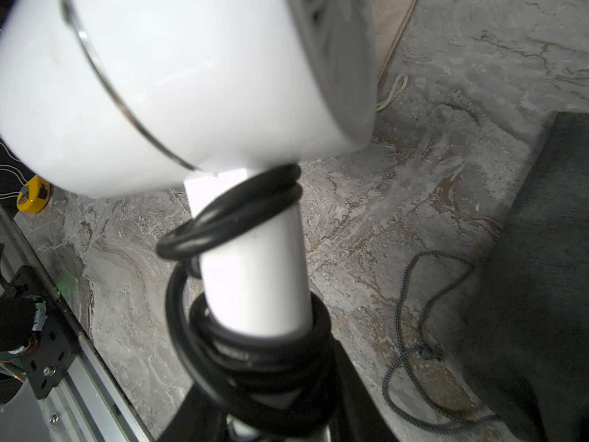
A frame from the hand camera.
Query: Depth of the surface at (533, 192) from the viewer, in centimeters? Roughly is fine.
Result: 19 centimeters.
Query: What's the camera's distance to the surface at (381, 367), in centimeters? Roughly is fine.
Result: Roughly 21 centimeters.
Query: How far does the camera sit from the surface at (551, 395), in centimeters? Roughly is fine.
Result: It's 13 centimeters away.
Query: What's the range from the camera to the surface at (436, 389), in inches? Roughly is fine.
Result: It's roughly 8 inches from the lens.
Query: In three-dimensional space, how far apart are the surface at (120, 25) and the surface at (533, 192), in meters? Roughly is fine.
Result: They're about 0.25 meters apart.
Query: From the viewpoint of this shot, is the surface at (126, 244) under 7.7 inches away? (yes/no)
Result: No.
